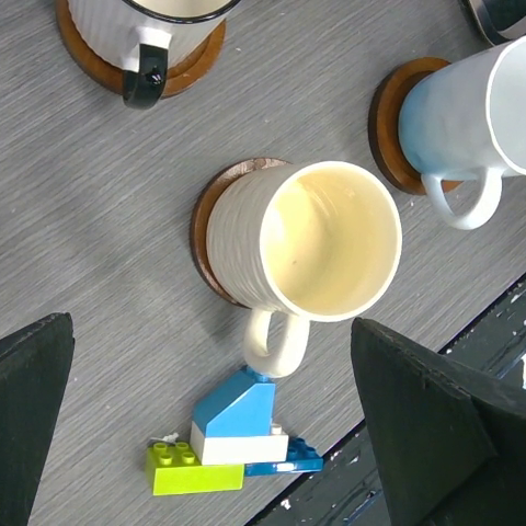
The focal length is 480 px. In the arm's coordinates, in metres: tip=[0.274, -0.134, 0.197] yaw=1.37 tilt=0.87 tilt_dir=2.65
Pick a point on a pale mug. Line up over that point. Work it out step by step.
Pale mug: pixel (141, 33)
Going straight down, the gripper lands at: (126, 278)
Gap right in the picture ≈ -0.006 m (measured in the arm's xy plane; from this camera angle, the point appears right of the landing spot)
Gap up in the picture ≈ 0.124 m
Picture right, in the arm's axes = (cos(yaw), sin(yaw)) = (cos(1.37), sin(1.37)) = (0.199, 0.980)
Picture up, in the arm's axes = (-sin(yaw), cos(yaw)) = (-0.980, 0.199)
Move = gap right × picture right + gap up × picture up = -0.006 × (0.199, 0.980) + 0.124 × (-0.980, 0.199) = (-0.123, 0.019) m
New position = tip + move = (0.274, -0.134) + (-0.123, 0.019) = (0.151, -0.115) m
Distance to move = √((-0.123)² + 0.019²) = 0.124 m
Already lined up (within 0.02 m)? 0.124 ≥ 0.02, so no
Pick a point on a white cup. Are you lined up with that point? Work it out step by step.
White cup: pixel (458, 132)
Going straight down, the gripper lands at: (126, 278)
Gap right in the picture ≈ 0.209 m
Gap up in the picture ≈ 0.099 m
Picture right, in the arm's axes = (cos(yaw), sin(yaw)) = (cos(1.37), sin(1.37)) = (0.199, 0.980)
Picture up, in the arm's axes = (-sin(yaw), cos(yaw)) = (-0.980, 0.199)
Move = gap right × picture right + gap up × picture up = 0.209 × (0.199, 0.980) + 0.099 × (-0.980, 0.199) = (-0.055, 0.225) m
New position = tip + move = (0.274, -0.134) + (-0.055, 0.225) = (0.219, 0.091) m
Distance to move = √((-0.055)² + 0.225²) = 0.232 m
Lined up (within 0.02 m)? 0.232 ≥ 0.02, so no
